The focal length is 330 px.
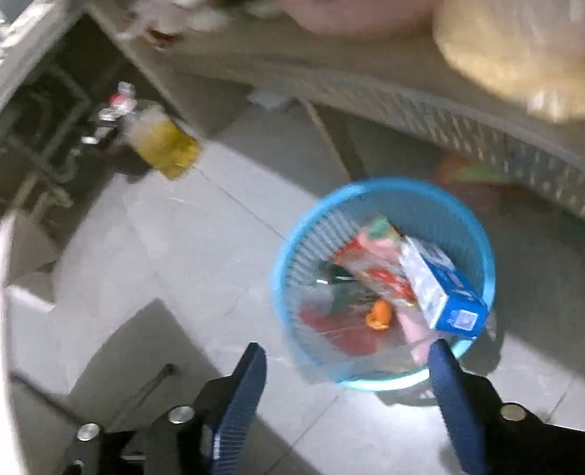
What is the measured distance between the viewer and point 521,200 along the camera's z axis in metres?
0.496

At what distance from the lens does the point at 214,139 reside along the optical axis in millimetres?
1056

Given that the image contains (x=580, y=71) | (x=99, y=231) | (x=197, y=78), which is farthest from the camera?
(x=99, y=231)

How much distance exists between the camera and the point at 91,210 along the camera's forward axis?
1.338 meters

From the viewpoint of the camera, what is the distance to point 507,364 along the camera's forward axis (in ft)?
1.303

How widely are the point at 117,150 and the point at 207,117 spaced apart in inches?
14.00

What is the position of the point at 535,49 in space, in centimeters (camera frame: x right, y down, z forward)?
(16.1, -14.1, 15.9)

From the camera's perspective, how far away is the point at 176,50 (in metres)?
0.688

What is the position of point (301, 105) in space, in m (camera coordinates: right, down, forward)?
(0.016, -0.389, 0.925)

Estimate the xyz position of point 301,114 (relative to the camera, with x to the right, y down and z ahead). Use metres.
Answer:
(0.015, -0.350, 0.900)

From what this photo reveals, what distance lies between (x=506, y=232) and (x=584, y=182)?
1.225ft

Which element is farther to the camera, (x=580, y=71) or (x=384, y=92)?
(x=384, y=92)

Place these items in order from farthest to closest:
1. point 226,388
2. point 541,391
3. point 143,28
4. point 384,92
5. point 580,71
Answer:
point 143,28 > point 541,391 > point 384,92 > point 580,71 > point 226,388

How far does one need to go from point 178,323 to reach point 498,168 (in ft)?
2.370

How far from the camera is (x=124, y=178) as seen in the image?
1.281 meters

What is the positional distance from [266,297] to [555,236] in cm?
56.7

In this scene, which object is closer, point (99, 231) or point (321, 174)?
point (321, 174)

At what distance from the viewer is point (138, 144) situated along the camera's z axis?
0.953 m

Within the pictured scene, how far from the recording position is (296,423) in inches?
20.17

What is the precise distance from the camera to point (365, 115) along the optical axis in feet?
1.098

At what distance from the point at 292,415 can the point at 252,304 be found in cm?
23.9

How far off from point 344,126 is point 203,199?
0.523 metres

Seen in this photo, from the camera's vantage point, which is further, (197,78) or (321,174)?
(197,78)
